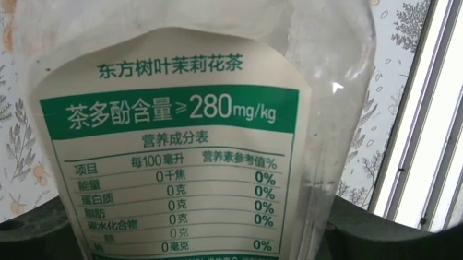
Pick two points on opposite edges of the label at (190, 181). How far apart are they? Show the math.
Actual span ≈ 4.3 cm
Edge pixels: (60, 181), (300, 181)
Apparent span = 300 − 60 = 240 px
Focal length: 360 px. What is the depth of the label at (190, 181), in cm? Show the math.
Distance from the camera = focal length × actual span ÷ apparent span = 360 × 4.3 ÷ 240 = 6.5 cm
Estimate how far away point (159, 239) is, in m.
0.071
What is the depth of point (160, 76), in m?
0.057
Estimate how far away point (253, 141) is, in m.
0.062
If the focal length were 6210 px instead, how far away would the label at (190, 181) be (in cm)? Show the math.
Distance from the camera = focal length × actual span ÷ apparent span = 6210 × 4.3 ÷ 240 = 111.3 cm
